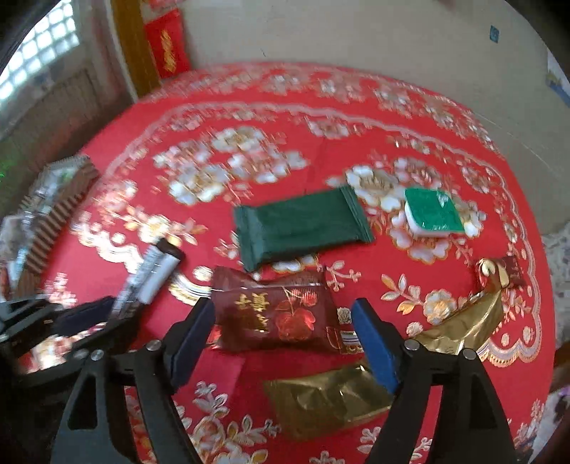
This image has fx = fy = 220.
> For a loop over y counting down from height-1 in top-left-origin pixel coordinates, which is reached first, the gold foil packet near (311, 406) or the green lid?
the gold foil packet
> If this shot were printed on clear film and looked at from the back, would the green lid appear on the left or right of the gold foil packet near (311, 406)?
left
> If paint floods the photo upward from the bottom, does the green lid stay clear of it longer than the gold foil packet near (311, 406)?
yes
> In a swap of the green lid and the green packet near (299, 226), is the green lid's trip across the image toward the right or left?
left
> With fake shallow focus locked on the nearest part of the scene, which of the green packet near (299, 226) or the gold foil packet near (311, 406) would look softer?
the green packet
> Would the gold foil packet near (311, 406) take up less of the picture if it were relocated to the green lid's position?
yes
